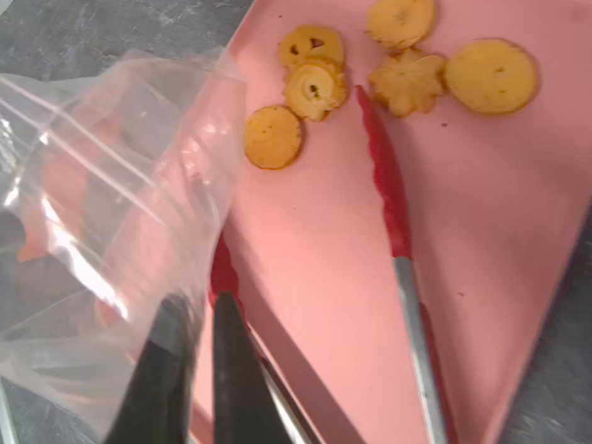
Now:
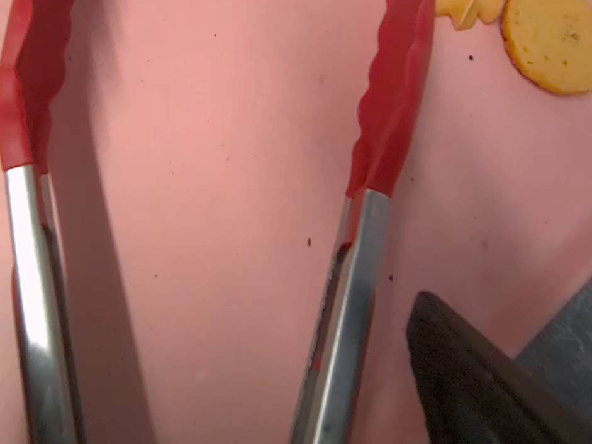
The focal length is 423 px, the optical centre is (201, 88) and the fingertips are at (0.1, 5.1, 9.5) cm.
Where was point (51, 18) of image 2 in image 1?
[216, 255]
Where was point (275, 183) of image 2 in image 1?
[365, 273]
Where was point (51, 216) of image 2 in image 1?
[263, 352]
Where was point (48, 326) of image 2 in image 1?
[284, 409]
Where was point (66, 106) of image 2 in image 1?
[245, 291]
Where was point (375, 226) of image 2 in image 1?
[407, 276]
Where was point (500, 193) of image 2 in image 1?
[507, 200]
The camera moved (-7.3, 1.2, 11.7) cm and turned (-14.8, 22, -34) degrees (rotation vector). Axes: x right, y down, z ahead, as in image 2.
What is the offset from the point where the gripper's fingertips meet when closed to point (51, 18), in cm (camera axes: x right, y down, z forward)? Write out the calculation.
Same point in image 1: (216, 255)
Lens distortion: small, but non-square pixels can throw off triangulation
Depth ≈ 12.3 cm
Right of the camera = (x - centre x) · depth / focal length = (51 - 201) · 12.3 / 423 = -4.4 cm
Down from the camera = (y - centre y) · depth / focal length = (18 - 88) · 12.3 / 423 = -2.0 cm
Offset = (right, down, depth) - fingertips = (-4.4, -2.0, 12.3) - (0.1, 5.1, 9.5) = (-4.5, -7.1, 2.8) cm
Would the fingertips close on that exact spot? no
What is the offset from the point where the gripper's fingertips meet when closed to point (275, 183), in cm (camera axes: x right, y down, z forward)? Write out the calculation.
Same point in image 1: (365, 273)
Lens distortion: small
Without the rotation = (365, 273) rotated by (14.8, -22, 34) degrees = (111, 163)
Parallax in x = 111 - 275 = -164 px
Pixels from centre = 111 - 201 = -90 px
Depth = (focal length · move right - pixels from centre · move ahead) / parallax = (423 · (-7.3) - (-90) · 11.7) / (-164) = (-3087.9 - (-1053)) / (-164) = -2034.9 / (-164) = 12.4 cm
Right of the camera ≈ 2.2 cm
Down from the camera ≈ 2.6 cm
Offset = (right, down, depth) - fingertips = (2.2, 2.6, 12.4) - (0.1, 5.1, 9.5) = (2.1, -2.5, 2.9) cm
Would the fingertips close on that exact spot? no
